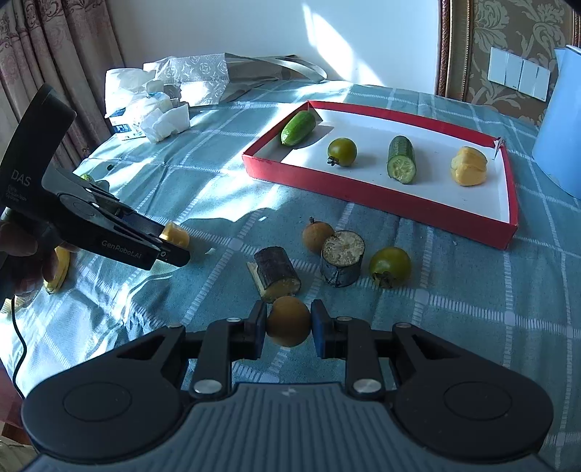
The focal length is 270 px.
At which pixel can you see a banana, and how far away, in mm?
[61, 269], 259 mm

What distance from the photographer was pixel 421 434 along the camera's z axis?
1.50 inches

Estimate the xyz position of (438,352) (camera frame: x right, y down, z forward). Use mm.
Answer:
(47, 35, 71)

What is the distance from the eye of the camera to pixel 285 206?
11.42 inches

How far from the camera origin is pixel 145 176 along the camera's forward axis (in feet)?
1.263

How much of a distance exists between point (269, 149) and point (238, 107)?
0.225 meters

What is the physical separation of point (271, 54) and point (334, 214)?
72.0 centimetres

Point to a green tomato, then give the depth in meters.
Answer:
[390, 267], 0.193 meters

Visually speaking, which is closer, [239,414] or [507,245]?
[239,414]

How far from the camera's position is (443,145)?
0.327 m

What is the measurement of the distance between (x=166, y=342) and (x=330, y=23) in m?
0.816

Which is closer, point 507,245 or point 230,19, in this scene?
point 507,245

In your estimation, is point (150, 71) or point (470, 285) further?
point (150, 71)

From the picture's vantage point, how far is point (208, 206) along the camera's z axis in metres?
0.311

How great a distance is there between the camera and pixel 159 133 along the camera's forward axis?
44.5cm

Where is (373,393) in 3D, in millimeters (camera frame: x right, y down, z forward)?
(20, 35, 54)

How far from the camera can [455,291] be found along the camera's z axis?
0.651 ft

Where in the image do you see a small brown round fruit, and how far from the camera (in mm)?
[288,321], 125 mm

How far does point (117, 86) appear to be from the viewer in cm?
45.1

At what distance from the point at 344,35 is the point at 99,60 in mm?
994
